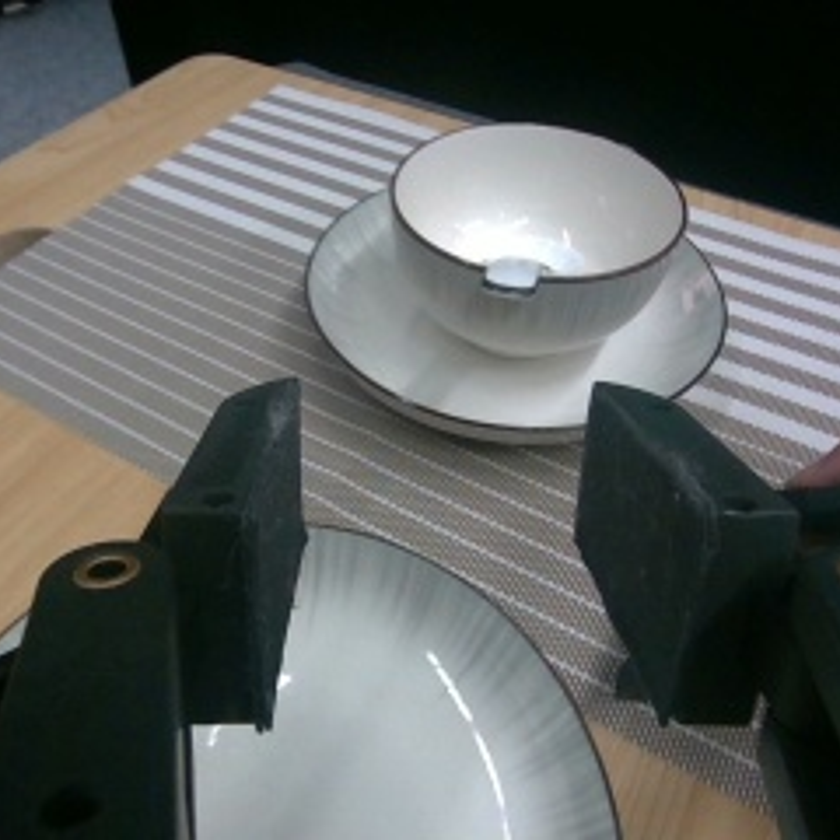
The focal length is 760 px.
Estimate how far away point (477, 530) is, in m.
0.28
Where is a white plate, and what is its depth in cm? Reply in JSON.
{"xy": [481, 393], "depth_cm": 31.8}
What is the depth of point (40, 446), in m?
0.31
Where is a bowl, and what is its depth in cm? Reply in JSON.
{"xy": [540, 215], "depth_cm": 34.2}
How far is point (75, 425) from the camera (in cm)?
31.8
